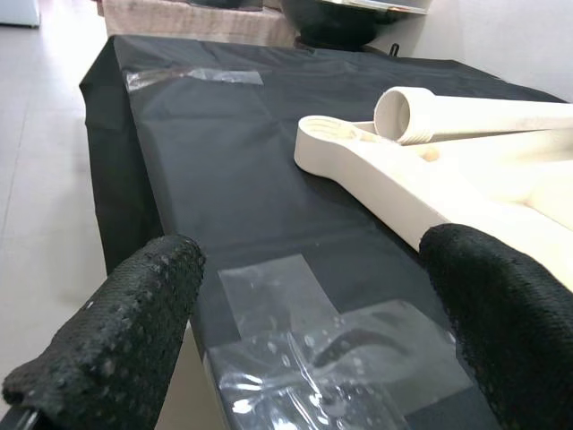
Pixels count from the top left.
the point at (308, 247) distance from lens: 0.228m.
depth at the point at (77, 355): 0.055m.
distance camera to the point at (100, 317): 0.061m.
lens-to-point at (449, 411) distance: 0.153m.
